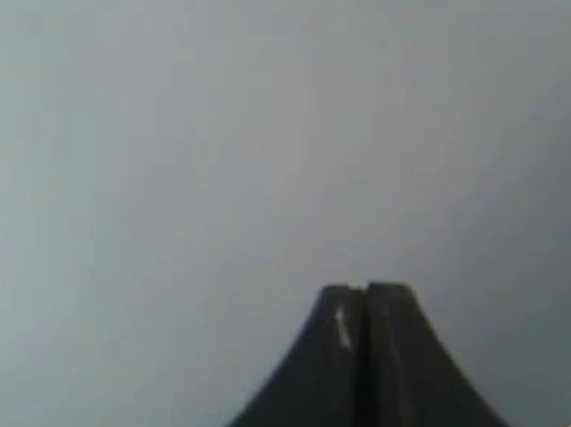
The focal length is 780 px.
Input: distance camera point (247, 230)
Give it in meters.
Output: 0.892m
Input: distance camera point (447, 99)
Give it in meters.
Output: 0.878m
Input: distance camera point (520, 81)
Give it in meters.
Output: 0.877m
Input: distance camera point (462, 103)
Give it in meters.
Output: 0.879m
